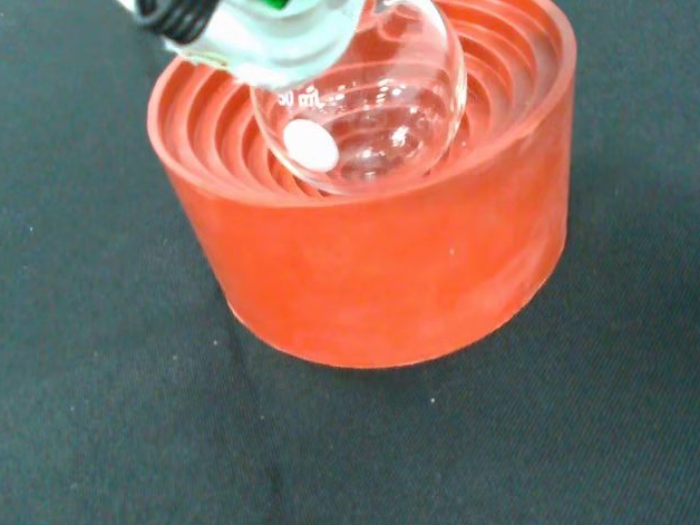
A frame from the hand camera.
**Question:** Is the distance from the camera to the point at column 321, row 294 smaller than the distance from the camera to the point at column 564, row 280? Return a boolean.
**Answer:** True

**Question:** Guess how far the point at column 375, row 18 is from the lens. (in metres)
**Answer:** About 0.14 m.

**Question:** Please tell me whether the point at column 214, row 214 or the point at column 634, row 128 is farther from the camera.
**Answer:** The point at column 634, row 128.

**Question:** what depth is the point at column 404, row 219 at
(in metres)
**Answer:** About 0.13 m.

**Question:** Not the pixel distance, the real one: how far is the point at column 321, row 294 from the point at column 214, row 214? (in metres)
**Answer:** About 0.03 m.

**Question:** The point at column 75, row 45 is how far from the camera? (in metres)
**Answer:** About 0.29 m.

